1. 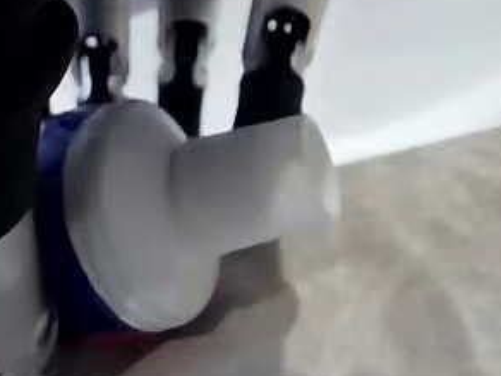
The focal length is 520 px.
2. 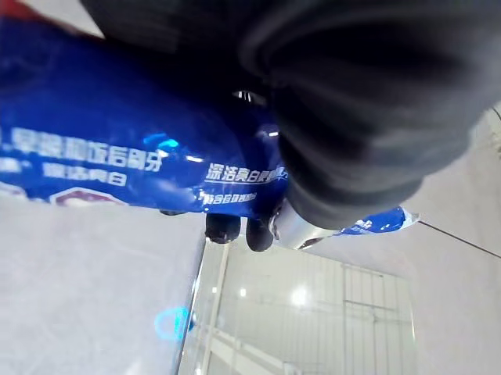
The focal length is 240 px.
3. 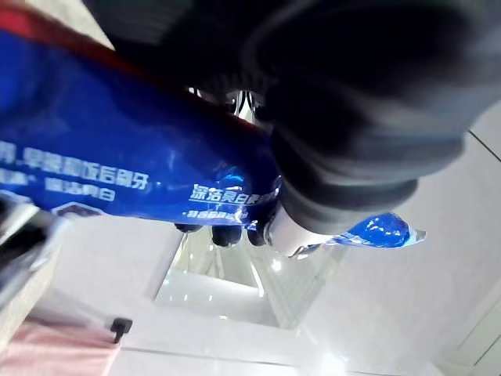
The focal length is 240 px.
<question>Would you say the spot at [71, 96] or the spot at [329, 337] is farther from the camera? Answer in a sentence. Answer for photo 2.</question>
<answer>The farther one is the spot at [329, 337].</answer>
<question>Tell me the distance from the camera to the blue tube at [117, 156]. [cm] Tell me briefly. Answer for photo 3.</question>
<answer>8.2cm, roughly.</answer>
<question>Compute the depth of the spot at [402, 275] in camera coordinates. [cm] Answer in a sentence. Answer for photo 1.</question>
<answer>Its depth is about 8.9cm.</answer>
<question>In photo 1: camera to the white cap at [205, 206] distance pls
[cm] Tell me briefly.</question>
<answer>Roughly 8.8cm.</answer>
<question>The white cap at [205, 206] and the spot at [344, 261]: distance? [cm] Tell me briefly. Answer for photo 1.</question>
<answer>Roughly 2.7cm.</answer>
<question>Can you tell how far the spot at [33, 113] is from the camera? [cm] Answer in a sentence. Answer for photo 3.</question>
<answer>It's roughly 6.8cm from the lens.</answer>
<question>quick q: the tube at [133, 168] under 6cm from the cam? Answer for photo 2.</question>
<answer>Nope.</answer>
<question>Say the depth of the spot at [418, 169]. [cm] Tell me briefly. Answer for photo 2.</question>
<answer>6.2cm, roughly.</answer>
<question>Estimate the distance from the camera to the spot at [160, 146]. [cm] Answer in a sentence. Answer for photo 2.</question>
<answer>It's roughly 7.9cm from the lens.</answer>
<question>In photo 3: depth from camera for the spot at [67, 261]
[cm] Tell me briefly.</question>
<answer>Depth: 66.7cm.</answer>
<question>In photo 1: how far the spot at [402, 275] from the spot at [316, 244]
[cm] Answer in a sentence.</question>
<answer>My estimate is 1.6cm.</answer>
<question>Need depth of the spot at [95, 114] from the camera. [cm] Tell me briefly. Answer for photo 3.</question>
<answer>Looks like 7.5cm.</answer>
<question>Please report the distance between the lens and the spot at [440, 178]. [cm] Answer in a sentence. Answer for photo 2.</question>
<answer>It's roughly 74.2cm from the lens.</answer>
